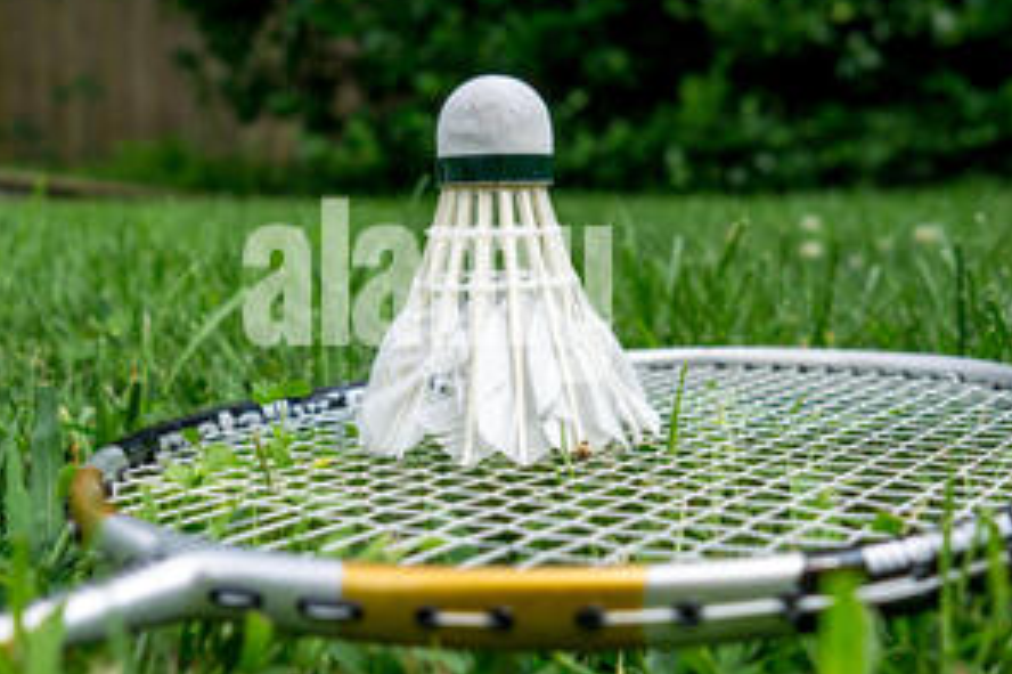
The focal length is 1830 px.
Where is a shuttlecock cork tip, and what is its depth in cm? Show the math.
Pixel: (494, 135)
Edge pixels: (439, 131), (552, 138)
Span in pixels = sqrt((552 - 439)^2 + (138 - 131)^2) = 113 px
Real span: about 2.6 cm
Distance from the camera = focal length * real span / span in pixels = 1830 * 2.6 / 113 = 42.1 cm
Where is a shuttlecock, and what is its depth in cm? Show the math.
Pixel: (500, 309)
Edge pixels: (487, 76), (511, 460)
Span in pixels = sqrt((511 - 487)^2 + (460 - 76)^2) = 385 px
Real span: about 8.9 cm
Distance from the camera = focal length * real span / span in pixels = 1830 * 8.9 / 385 = 42.3 cm
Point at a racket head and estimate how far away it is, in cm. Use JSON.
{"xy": [617, 514], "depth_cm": 38.5}
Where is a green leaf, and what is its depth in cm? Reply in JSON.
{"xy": [846, 655], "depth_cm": 31.4}
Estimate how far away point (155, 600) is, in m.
0.324
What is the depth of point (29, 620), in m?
0.317
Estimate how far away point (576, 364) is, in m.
0.426
